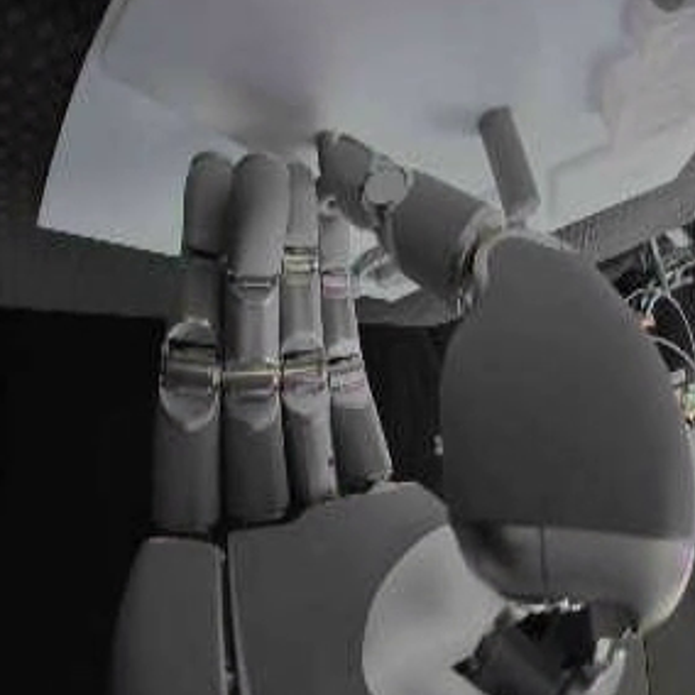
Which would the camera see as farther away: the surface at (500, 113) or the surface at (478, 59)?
The surface at (500, 113).
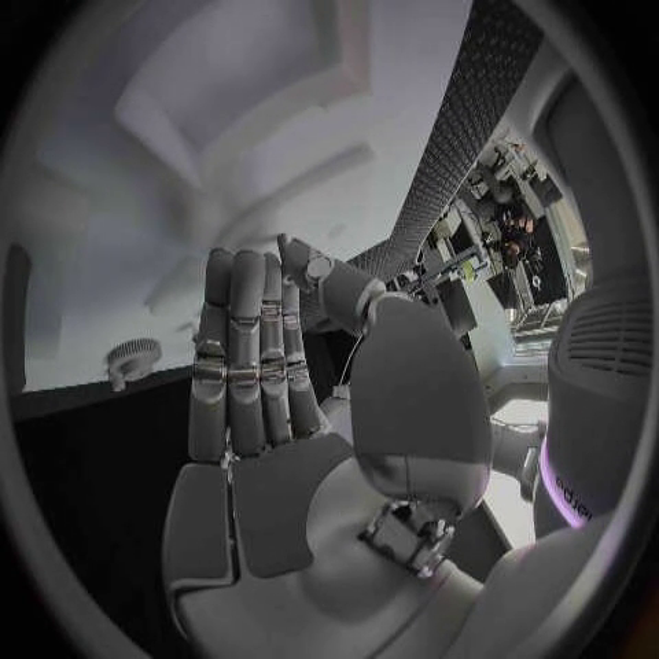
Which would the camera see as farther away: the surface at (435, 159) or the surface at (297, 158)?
The surface at (435, 159).
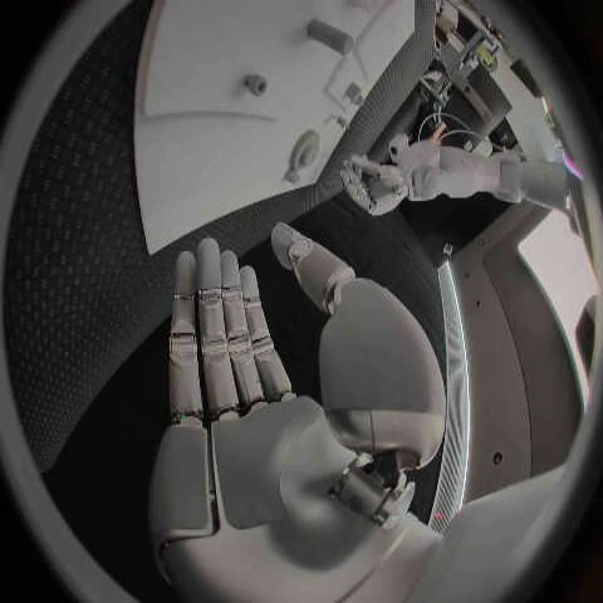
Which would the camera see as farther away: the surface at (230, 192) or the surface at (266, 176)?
The surface at (266, 176).
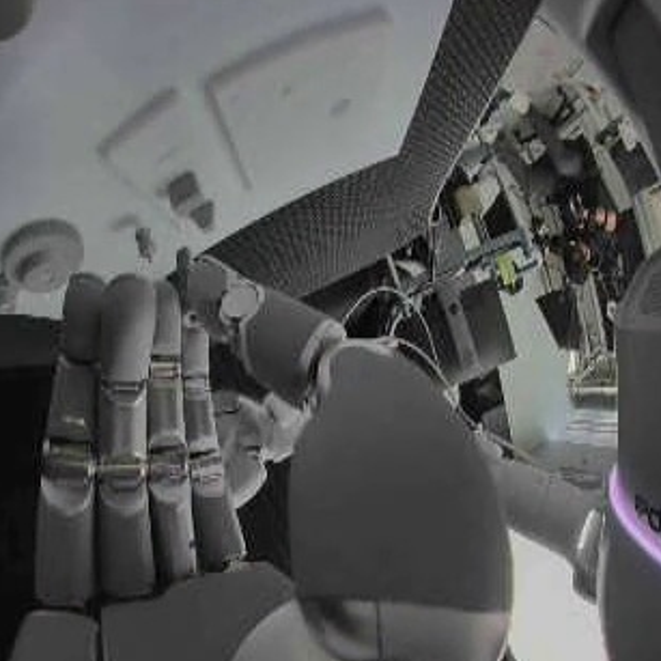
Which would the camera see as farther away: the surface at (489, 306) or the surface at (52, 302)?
The surface at (489, 306).
